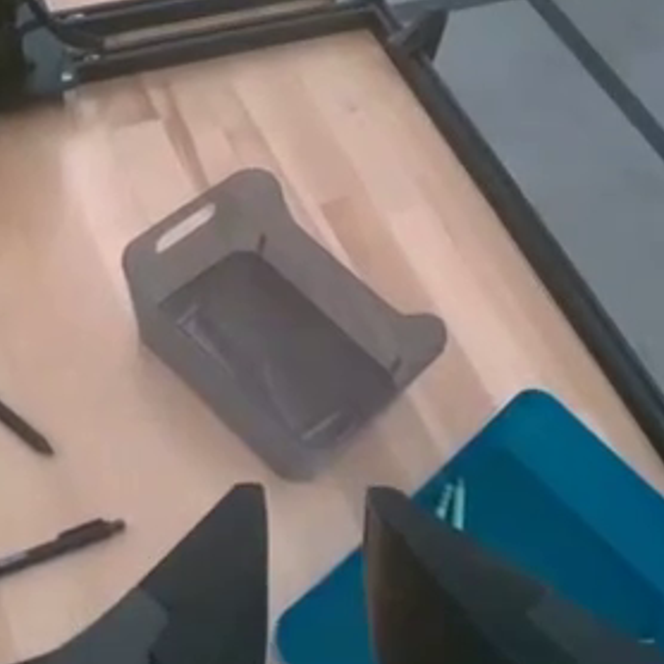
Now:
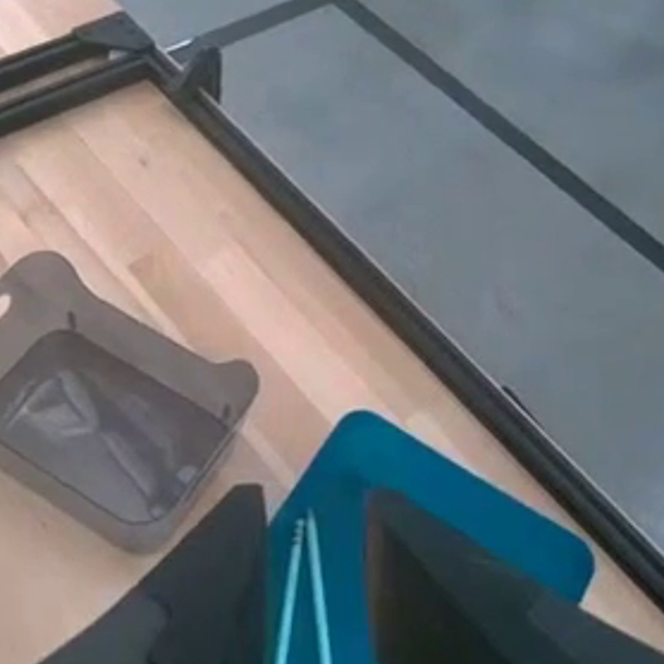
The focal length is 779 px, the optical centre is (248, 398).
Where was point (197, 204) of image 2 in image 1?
[396, 159]
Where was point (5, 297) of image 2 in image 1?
[211, 206]
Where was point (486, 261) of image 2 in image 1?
[628, 290]
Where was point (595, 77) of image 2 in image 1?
out of view
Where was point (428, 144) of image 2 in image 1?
[594, 159]
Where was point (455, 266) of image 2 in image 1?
[595, 288]
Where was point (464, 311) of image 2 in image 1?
hidden
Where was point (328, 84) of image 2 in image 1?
[504, 78]
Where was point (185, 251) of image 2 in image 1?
[377, 202]
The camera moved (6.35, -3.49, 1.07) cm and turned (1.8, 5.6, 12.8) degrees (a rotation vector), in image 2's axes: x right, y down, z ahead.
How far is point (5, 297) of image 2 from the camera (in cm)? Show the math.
In image 1: (211, 206)
Lens distortion: small
With the camera's turn undone = (211, 206) rotated by (-1.8, -5.6, -12.8) degrees = (96, 251)
Disparity in x = 96 - 5 = 91 px
Pixels from centre = 96 - 248 = -152 px
Depth = (focal length · move right - pixels from centre · move ahead) / disparity = (779 · 6.35 - (-152) · 1.07) / 91 = (4946.65 - (-162.64)) / 91 = 5109.29 / 91 = 56.1 cm
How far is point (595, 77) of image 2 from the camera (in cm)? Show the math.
In image 1: out of view, so can't triangulate
Estimated depth ≈ 229.7 cm
